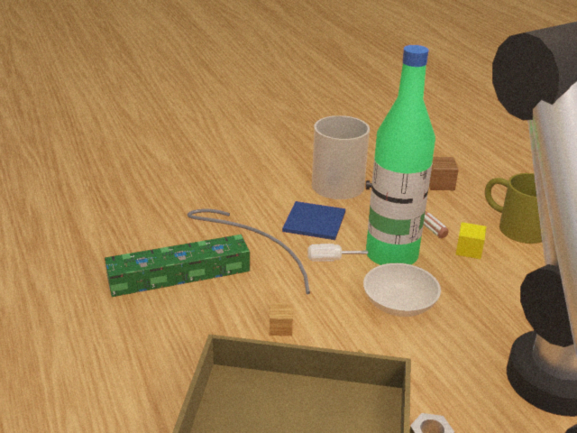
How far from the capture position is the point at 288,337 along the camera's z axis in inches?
35.17

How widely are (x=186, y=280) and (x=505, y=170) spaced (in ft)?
1.990

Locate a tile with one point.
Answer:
[314, 220]

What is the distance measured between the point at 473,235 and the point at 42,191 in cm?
67.1

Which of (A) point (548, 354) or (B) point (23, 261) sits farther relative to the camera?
(B) point (23, 261)

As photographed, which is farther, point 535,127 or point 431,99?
point 431,99

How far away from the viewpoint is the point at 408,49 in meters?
0.888

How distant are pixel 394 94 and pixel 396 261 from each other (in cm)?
61.5

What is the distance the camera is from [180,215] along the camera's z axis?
112.2 cm

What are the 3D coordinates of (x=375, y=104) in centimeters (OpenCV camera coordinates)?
(17.7, -22.8, 148.9)

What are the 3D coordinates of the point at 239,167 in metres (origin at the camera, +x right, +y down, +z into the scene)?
(-0.084, -0.084, 1.253)

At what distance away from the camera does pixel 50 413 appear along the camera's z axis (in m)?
0.785

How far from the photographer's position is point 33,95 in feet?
4.894

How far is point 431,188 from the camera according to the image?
3.933 feet

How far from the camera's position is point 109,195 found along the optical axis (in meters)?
1.167

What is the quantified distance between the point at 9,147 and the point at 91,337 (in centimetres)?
55.4

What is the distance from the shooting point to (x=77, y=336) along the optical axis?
0.887m

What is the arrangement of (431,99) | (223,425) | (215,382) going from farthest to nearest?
(431,99) → (215,382) → (223,425)
